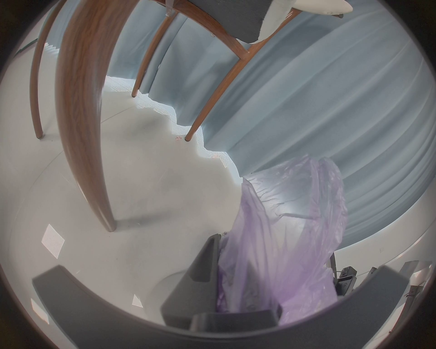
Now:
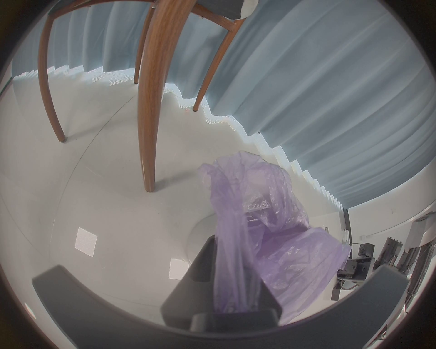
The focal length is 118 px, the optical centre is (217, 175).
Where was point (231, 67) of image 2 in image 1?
[234, 101]
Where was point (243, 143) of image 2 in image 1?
[233, 183]
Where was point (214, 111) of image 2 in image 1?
[207, 145]
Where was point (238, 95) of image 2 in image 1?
[236, 132]
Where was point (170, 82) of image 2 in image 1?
[168, 104]
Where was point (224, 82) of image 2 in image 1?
[224, 115]
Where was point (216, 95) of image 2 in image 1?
[213, 128]
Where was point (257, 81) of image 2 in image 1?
[259, 120]
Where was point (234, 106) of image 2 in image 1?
[230, 143]
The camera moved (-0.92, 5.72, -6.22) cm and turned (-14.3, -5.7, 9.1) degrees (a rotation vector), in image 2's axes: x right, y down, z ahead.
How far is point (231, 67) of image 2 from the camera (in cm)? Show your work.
Match in image 1: (234, 101)
Lens distortion: too large to triangulate
Depth: about 37.8 cm
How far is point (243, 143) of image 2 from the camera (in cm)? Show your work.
Match in image 1: (233, 183)
Lens distortion: small
Corrected for the turn = (233, 183) rotated by (14.3, 5.7, -9.1) degrees = (244, 150)
Shift in y = 150 - 143 = 7 px, too small to triangulate
Depth: about 60.4 cm
